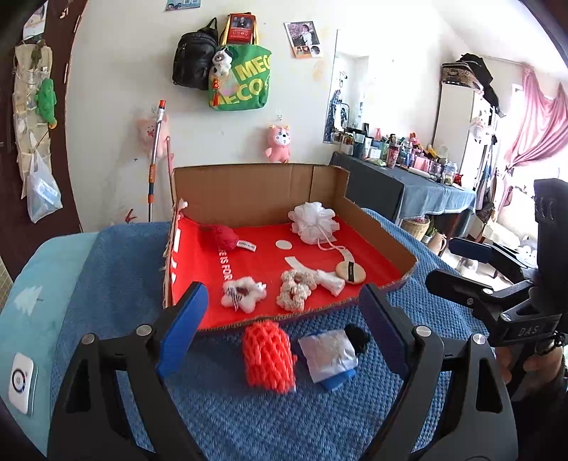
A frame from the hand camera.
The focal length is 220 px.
Between pixel 108,286 and pixel 123,334, the nearer to the camera turns out to be pixel 123,334.
Relative to the camera, pixel 432,246 sits at a depth of 161.6 centimeters.
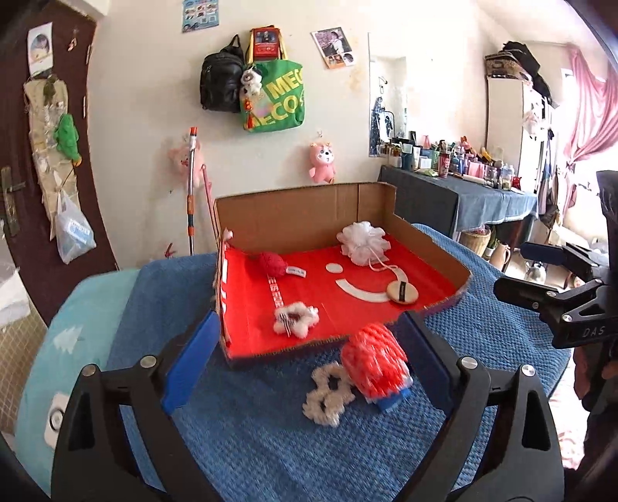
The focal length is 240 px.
Between pixel 304,300 and pixel 308,351, the nearer to the camera turns out to be pixel 308,351.
Relative to the camera, pixel 255,270 sits at a depth of 43.1 centimeters.
